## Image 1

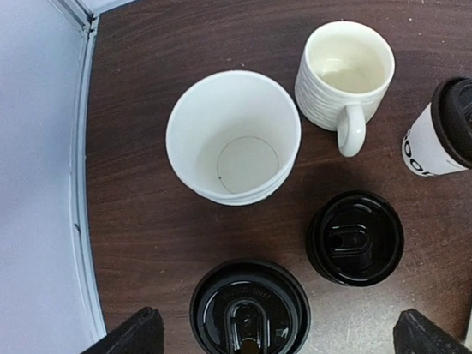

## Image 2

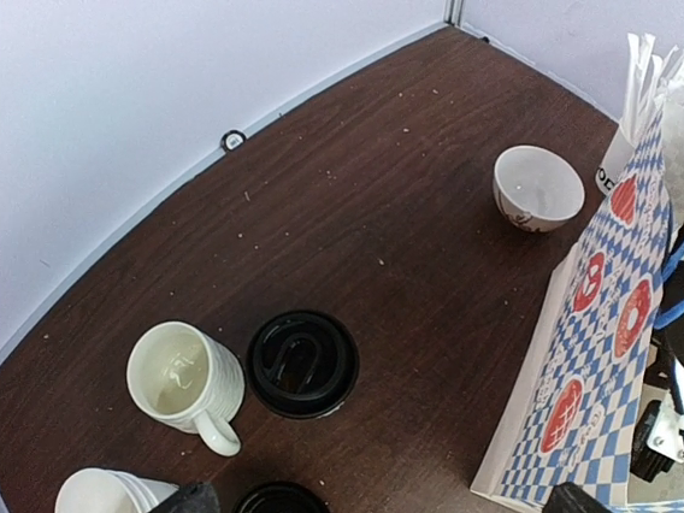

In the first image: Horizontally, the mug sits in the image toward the right.
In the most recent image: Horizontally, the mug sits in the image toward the left.
